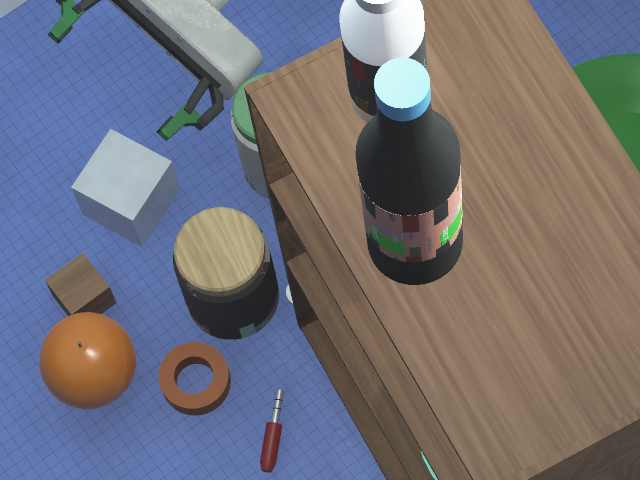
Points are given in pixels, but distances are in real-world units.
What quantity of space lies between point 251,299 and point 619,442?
49.5 centimetres

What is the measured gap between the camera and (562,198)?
1.507 metres

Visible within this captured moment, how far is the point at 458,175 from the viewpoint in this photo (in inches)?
54.53

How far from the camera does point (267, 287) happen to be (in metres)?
1.918

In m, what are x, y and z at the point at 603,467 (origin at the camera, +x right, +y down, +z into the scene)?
(0.179, 0.143, 1.512)

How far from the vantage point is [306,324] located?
77.53 inches

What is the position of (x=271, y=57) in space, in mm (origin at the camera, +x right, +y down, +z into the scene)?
(-42, -157, 2070)

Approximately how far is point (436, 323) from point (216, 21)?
0.552 m

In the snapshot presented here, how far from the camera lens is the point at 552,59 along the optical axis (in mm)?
1543

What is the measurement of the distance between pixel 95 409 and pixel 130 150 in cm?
21.5

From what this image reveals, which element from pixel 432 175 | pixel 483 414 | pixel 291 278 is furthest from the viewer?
pixel 291 278

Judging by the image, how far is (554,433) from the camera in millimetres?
1451

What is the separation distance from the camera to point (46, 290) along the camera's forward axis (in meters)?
2.004

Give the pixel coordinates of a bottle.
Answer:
(410, 179)

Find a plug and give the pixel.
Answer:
[272,436]

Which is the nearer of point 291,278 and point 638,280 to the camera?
point 638,280

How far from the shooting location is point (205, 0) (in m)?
1.961

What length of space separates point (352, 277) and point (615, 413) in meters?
0.270
